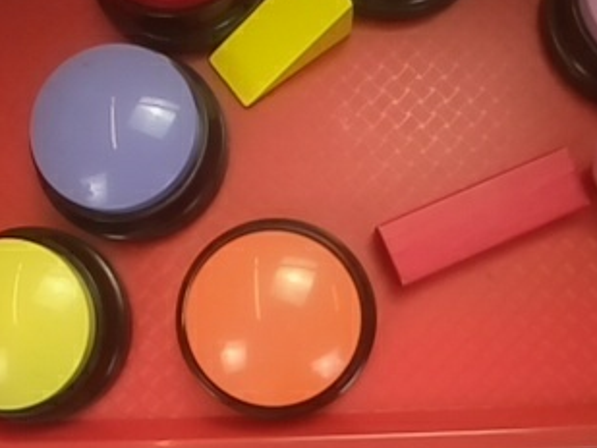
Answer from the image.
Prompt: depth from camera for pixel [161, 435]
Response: roughly 27.2 cm

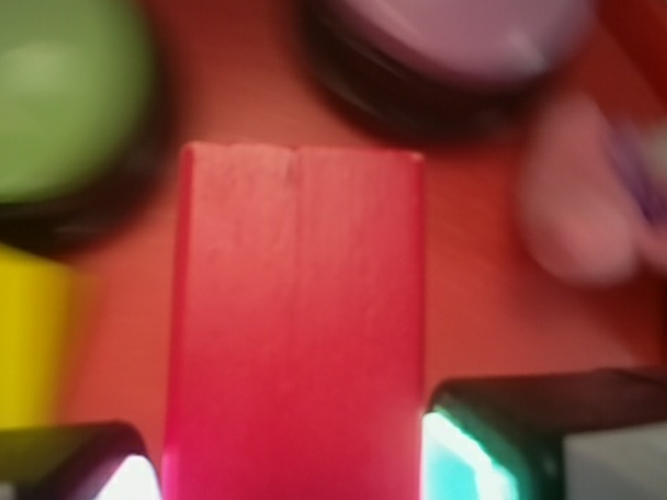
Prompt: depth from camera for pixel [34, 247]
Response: roughly 12.1 cm

